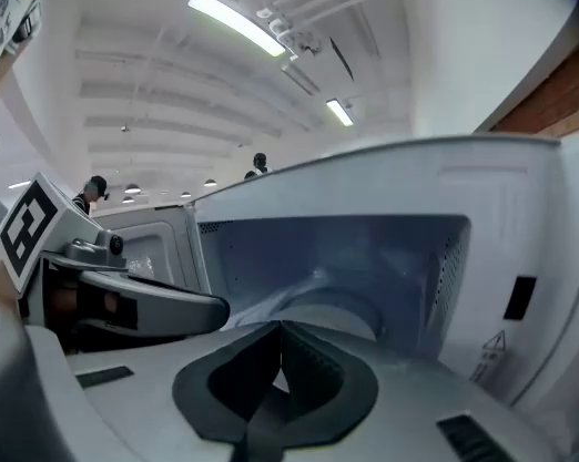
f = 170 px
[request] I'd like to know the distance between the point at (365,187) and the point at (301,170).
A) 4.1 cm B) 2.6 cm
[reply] A
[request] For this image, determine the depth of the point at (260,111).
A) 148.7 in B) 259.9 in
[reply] A
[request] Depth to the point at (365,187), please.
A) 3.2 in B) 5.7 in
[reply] A
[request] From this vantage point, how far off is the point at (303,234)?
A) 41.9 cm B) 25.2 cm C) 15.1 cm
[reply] A
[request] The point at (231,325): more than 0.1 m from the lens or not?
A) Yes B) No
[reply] A
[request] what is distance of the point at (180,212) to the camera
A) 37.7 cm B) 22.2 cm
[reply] B
